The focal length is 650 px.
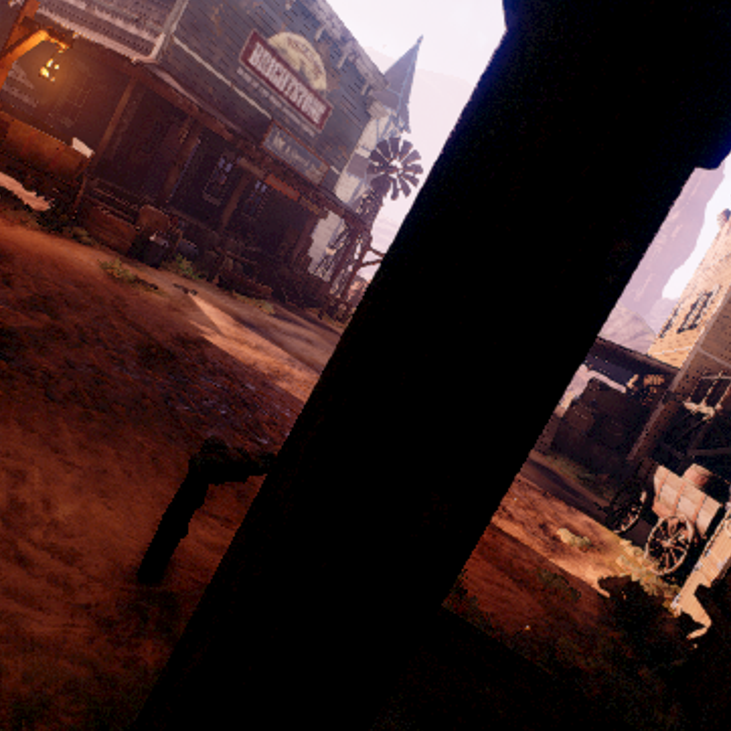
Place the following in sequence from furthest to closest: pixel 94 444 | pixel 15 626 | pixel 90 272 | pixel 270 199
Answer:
pixel 270 199
pixel 90 272
pixel 94 444
pixel 15 626

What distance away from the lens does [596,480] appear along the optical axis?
59.3ft

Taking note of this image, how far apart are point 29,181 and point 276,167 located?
30.6ft

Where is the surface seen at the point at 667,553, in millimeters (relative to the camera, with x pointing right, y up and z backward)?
(5246, -3268, -10740)

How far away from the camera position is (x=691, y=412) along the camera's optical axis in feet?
56.9

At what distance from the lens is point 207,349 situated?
1004cm

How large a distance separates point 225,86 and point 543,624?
60.3 feet

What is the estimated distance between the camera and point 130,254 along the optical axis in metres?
14.8

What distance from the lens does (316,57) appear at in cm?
2217

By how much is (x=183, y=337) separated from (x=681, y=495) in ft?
29.5

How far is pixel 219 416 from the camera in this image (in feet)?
24.0

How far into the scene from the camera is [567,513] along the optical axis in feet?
39.9

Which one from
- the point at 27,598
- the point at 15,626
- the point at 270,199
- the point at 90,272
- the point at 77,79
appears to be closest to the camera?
the point at 15,626

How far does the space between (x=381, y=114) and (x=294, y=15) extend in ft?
20.7

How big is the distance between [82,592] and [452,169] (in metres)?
3.40

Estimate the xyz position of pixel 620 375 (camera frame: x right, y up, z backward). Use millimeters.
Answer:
(13079, -530, -31988)

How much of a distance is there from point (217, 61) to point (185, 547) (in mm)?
18068

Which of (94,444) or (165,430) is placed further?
(165,430)

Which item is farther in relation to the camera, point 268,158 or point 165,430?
point 268,158

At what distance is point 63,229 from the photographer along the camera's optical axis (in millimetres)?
12798

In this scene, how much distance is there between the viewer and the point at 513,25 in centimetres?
84

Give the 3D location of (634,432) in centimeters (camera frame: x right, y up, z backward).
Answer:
(905, -224, -2091)
